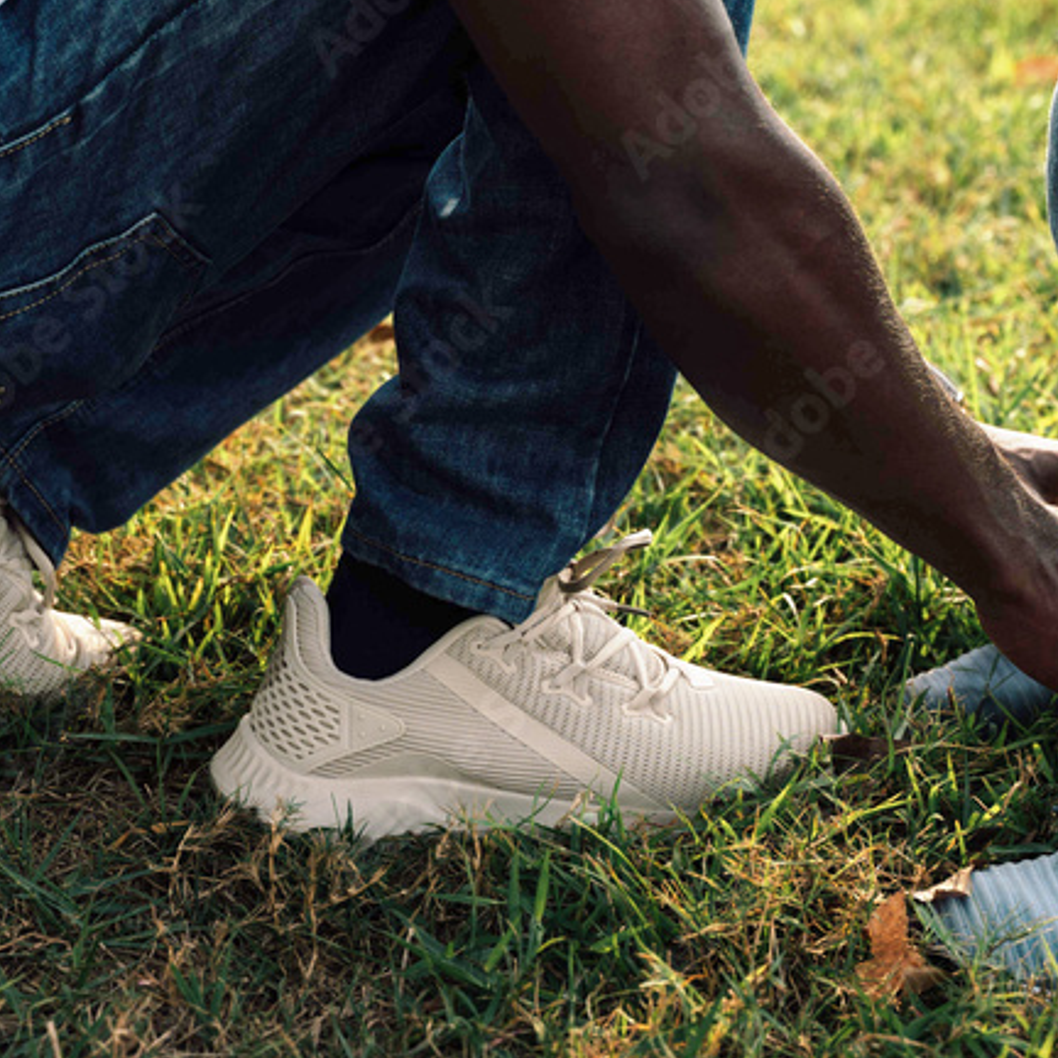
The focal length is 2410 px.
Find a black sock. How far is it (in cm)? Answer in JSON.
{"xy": [383, 620], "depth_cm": 115.5}
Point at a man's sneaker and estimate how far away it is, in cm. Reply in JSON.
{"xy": [508, 721], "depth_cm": 115.1}
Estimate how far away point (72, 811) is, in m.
1.155
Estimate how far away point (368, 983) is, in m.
1.058
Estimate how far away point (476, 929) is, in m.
1.091
